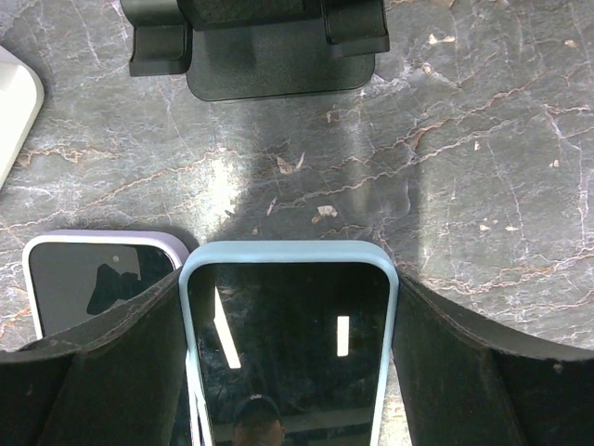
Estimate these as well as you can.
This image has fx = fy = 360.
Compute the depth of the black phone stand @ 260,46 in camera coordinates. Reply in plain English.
Relative to the camera, the black phone stand @ 260,46 sits at a depth of 0.130 m.
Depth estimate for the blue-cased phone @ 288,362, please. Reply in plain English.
The estimated depth of the blue-cased phone @ 288,362 from the camera is 0.142 m.
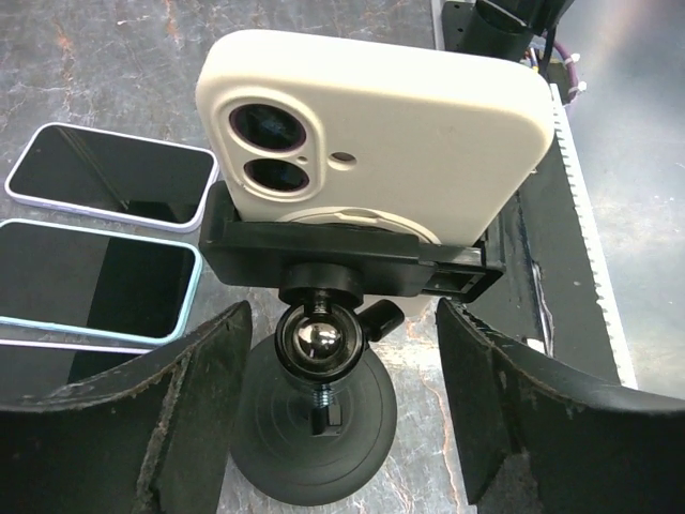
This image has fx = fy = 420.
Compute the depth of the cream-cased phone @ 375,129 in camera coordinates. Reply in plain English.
Relative to the camera, the cream-cased phone @ 375,129 sits at a depth of 0.085 m.
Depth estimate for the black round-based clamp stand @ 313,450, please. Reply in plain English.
The estimated depth of the black round-based clamp stand @ 313,450 from the camera is 0.259 m.
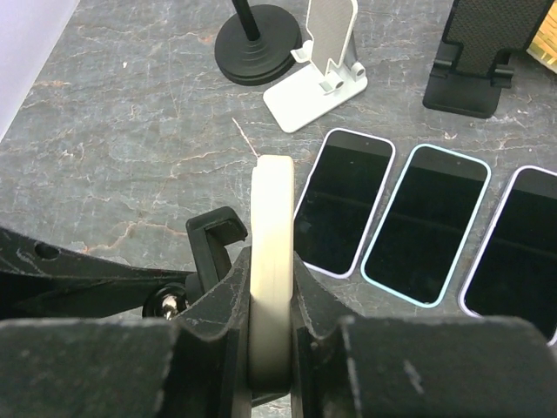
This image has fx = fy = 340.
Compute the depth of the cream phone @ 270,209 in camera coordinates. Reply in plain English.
Relative to the camera, the cream phone @ 270,209 sits at a depth of 0.110 m.
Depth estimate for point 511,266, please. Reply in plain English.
The estimated depth of point 511,266 from the camera is 0.293 m.
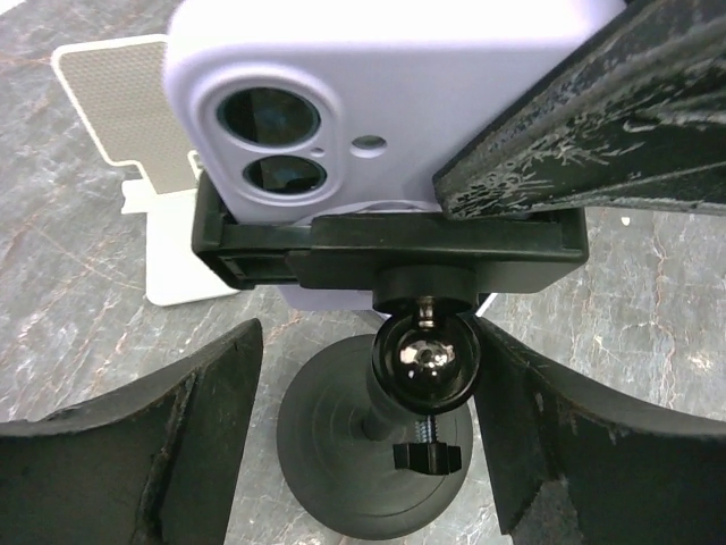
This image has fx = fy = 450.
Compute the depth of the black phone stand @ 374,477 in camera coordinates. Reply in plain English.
Relative to the camera, the black phone stand @ 374,477 sits at a depth of 0.245 m.
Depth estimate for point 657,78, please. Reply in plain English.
The estimated depth of point 657,78 from the camera is 0.053 m.
